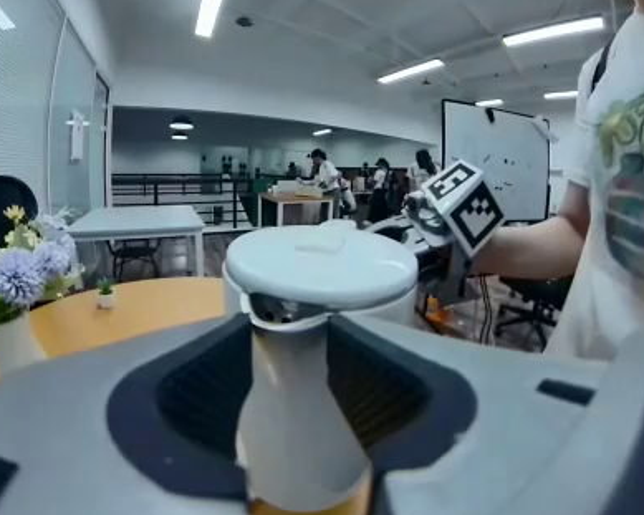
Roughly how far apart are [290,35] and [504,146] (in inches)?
149.31

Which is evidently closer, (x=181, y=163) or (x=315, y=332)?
(x=315, y=332)

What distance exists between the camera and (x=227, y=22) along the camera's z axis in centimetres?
255.3

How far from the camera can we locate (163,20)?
2104 mm

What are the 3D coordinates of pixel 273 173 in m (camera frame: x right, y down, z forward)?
(-1.043, -1.825, 5.131)

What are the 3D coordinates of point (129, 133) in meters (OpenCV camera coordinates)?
(-3.722, -2.220, 3.546)

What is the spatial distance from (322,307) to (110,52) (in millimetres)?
4121

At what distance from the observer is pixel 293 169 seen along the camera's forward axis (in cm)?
515.5

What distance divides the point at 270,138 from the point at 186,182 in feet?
6.671

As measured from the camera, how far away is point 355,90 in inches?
170.15

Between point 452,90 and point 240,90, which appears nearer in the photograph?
point 240,90

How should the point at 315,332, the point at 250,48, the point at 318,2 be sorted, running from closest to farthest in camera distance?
the point at 315,332
the point at 318,2
the point at 250,48

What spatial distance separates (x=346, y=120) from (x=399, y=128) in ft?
4.957

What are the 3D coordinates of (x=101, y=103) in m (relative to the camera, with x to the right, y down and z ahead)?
(-2.892, -1.851, 2.081)

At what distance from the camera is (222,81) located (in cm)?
310.4

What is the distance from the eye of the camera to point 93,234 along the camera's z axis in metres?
1.264

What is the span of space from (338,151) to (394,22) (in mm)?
2948

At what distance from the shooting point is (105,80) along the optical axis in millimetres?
1931

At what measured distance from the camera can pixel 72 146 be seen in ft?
4.679

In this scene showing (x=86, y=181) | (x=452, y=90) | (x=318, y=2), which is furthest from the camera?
(x=452, y=90)

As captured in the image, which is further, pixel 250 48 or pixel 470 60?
pixel 470 60

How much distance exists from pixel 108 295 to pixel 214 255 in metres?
2.632

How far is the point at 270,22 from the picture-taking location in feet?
8.827
